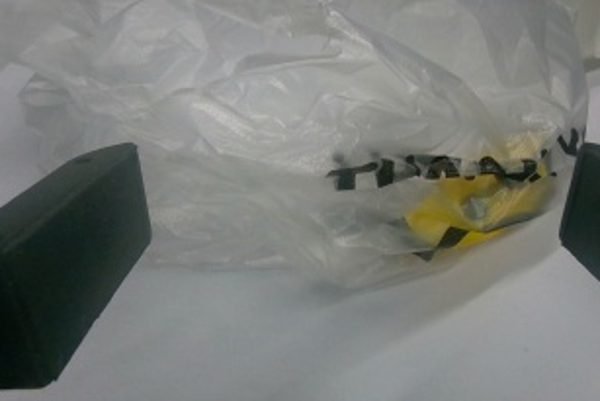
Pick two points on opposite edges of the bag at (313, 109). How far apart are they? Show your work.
Actual size ≈ 26.1 cm
Edges: (24, 109), (587, 109)
Size in the image = 587 − 24 = 563 px
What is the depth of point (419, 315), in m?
0.160
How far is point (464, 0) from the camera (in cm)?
16.6
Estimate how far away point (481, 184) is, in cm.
17.4
